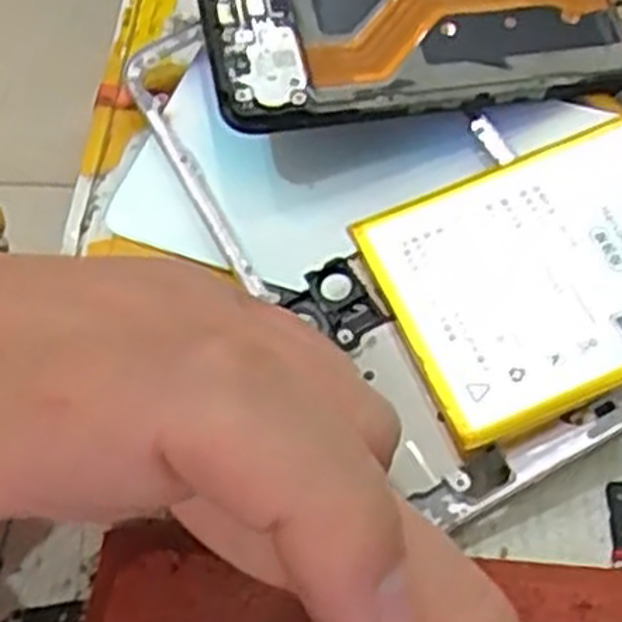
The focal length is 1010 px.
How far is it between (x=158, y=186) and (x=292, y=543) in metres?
0.161

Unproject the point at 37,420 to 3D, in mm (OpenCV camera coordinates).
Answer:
(-37, 15, 136)

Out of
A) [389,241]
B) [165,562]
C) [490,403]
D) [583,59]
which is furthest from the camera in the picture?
[583,59]

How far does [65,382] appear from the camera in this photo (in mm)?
134

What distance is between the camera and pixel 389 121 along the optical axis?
0.247m

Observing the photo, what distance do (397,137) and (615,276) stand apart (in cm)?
6.6

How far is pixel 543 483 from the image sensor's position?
0.686 feet

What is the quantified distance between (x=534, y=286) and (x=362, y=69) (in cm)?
7.3

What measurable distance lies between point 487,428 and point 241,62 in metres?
0.108

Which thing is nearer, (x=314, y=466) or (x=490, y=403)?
(x=314, y=466)

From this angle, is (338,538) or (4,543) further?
(4,543)

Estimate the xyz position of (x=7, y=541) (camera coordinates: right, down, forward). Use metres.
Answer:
(-0.064, 0.048, 0.213)

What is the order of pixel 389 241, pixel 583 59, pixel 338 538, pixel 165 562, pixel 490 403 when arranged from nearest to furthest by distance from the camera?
pixel 338 538 → pixel 165 562 → pixel 490 403 → pixel 389 241 → pixel 583 59

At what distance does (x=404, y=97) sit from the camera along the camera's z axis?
247 mm

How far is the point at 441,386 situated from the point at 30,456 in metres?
0.097

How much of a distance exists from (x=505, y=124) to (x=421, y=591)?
14.2cm

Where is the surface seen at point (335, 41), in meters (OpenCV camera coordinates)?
(0.006, -0.068, 0.254)

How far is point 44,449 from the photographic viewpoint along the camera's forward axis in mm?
136

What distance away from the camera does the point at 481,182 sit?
23.2cm

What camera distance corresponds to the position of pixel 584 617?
0.545 feet

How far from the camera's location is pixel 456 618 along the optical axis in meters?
0.144

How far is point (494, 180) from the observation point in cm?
23.1

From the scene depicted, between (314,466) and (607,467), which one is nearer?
(314,466)
